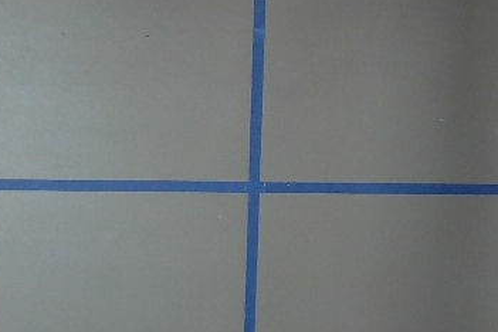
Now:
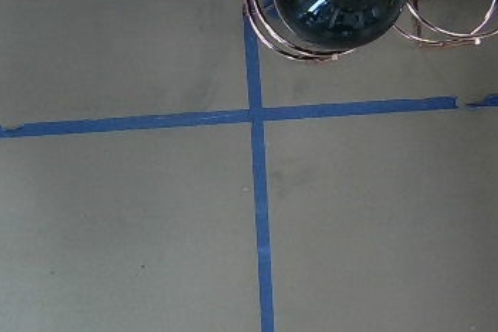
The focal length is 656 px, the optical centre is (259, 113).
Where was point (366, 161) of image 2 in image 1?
out of view
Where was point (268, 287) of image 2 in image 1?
[260, 65]
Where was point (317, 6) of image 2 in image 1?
out of view
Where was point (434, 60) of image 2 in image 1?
out of view
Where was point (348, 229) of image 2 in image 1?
[338, 18]
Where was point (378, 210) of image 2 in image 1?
[367, 3]
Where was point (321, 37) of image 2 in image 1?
out of view
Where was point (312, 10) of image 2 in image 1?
out of view
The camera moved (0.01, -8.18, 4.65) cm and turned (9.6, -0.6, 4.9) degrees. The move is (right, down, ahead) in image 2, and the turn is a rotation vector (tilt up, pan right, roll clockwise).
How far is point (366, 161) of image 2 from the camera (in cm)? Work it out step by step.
Same point in image 1: out of view, so can't triangulate
Estimated depth ≈ 50.4 cm
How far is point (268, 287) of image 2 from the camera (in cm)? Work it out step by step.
Same point in image 1: (260, 65)
Lens distortion: small
With the camera's turn undone = (260, 65) rotated by (-9.6, 0.6, -4.9) degrees = (267, 175)
Disparity in y = 175 - 287 = -112 px
Pixels from centre = 175 - 113 = 62 px
Depth = (focal length * move down - pixels from centre * move ahead) / disparity = (656 * (-8.18) - 62 * 4.65) / (-112) = (-5366.08 - 288.3) / (-112) = -5654.38 / (-112) = 50.5 cm
